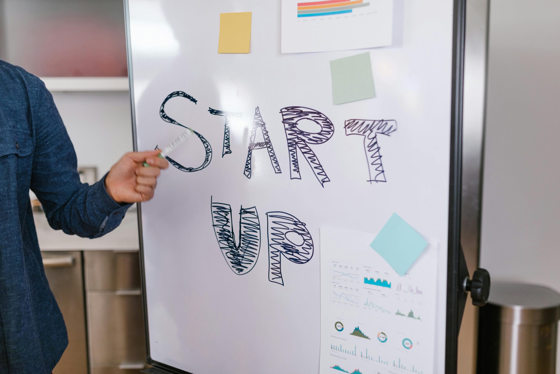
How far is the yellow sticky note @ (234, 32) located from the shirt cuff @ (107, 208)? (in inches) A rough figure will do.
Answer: distance from the yellow sticky note @ (234, 32) to the shirt cuff @ (107, 208) is roughly 17 in
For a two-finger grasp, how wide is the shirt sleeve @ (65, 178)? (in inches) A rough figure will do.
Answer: The span of the shirt sleeve @ (65, 178) from edge to edge is 6 in.
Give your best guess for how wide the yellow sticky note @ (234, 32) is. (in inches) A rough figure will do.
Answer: Width-wise, the yellow sticky note @ (234, 32) comes in at 3 in.
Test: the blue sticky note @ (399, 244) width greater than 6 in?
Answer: No
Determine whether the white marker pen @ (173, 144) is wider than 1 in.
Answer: No
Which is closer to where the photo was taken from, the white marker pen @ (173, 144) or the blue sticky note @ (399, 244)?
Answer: Looking at the white marker pen @ (173, 144) and the blue sticky note @ (399, 244), the camera sits closer to the blue sticky note.
